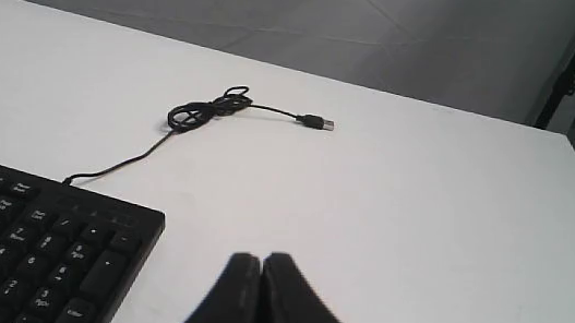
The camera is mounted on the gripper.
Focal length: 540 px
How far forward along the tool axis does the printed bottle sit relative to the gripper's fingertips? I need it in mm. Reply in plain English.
I can't spot any printed bottle.
